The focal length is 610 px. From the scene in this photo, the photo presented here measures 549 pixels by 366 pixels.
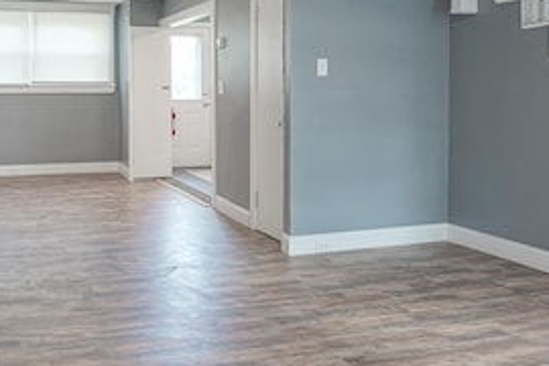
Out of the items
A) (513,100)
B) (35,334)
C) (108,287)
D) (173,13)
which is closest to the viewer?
(35,334)

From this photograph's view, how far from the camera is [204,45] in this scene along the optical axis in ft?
29.6

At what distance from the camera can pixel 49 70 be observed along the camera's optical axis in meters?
7.72

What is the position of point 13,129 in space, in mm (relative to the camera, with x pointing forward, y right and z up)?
(7631, -3475, 701)

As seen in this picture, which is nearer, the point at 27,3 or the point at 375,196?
the point at 375,196

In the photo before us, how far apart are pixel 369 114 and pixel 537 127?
109 cm

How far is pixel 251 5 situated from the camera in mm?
4926

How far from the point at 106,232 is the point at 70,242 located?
411 millimetres

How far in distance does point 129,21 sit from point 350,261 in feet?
14.7

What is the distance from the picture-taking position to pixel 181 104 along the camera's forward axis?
9010mm

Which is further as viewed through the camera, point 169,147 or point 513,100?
point 169,147

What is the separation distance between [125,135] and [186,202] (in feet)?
6.94

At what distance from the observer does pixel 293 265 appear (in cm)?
426

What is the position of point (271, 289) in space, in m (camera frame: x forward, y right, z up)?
(3.73, -0.04, -0.60)

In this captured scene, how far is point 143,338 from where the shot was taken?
9.67ft

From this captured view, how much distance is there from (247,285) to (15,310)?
134 cm

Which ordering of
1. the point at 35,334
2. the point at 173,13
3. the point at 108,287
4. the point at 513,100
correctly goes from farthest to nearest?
the point at 173,13 > the point at 513,100 > the point at 108,287 > the point at 35,334

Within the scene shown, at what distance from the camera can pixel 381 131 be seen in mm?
4726

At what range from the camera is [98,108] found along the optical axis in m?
8.05

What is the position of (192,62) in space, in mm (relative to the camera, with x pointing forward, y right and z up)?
(9038, -1273, 1856)

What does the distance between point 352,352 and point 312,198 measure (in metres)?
1.73

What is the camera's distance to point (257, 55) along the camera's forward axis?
4877 millimetres

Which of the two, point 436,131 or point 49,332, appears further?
point 436,131
